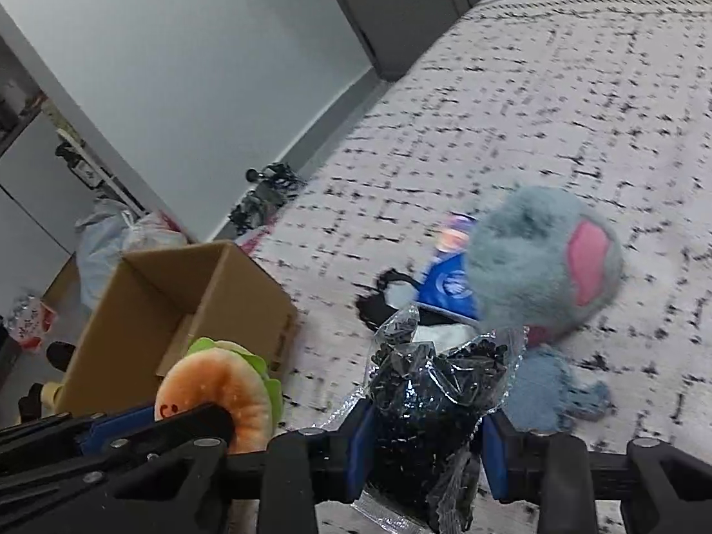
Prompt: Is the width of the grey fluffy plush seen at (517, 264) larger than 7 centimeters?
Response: Yes

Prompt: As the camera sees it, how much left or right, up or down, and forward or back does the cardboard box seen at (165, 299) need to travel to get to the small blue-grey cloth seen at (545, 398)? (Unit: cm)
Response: Right by 31.2 centimeters; down by 5.0 centimeters; back by 16.6 centimeters

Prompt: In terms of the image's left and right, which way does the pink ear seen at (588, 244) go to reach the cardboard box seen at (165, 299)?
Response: Left

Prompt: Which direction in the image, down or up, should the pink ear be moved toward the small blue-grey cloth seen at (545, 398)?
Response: Down

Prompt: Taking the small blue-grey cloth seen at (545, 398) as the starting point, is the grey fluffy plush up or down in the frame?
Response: Up

